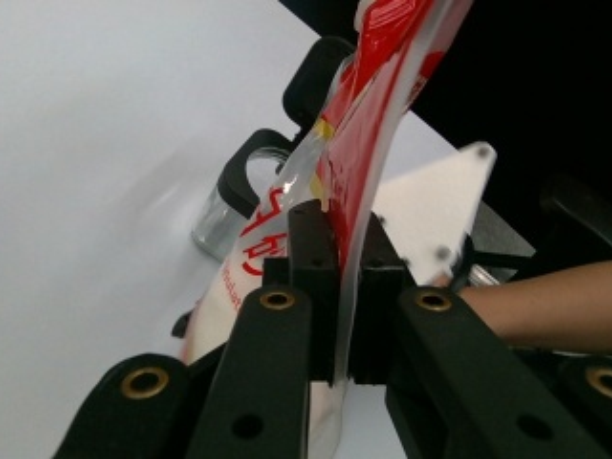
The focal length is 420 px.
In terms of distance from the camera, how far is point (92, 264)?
0.274 metres

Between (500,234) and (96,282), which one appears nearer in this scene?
(96,282)

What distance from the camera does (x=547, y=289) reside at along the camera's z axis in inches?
12.98

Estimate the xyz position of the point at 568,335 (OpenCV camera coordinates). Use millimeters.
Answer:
(201, 81, 325)

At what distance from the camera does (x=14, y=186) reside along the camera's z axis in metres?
0.272

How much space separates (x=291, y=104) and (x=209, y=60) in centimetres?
18.6

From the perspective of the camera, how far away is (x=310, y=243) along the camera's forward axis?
0.090 m

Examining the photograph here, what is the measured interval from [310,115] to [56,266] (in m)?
0.200

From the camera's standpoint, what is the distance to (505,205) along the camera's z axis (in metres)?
1.389

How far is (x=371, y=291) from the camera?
81 mm

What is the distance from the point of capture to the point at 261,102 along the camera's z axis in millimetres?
437

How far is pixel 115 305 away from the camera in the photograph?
26.9 cm

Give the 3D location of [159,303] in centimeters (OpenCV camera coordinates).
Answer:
(-10.2, 5.1, 28.4)

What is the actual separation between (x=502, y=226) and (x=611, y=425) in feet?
5.459

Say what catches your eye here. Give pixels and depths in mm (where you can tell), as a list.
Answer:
- jar (230, 205): 270 mm
- pouch (366, 134)

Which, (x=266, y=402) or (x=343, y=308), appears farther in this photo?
(x=343, y=308)

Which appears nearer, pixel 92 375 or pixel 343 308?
pixel 343 308

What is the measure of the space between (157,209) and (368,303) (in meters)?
0.271
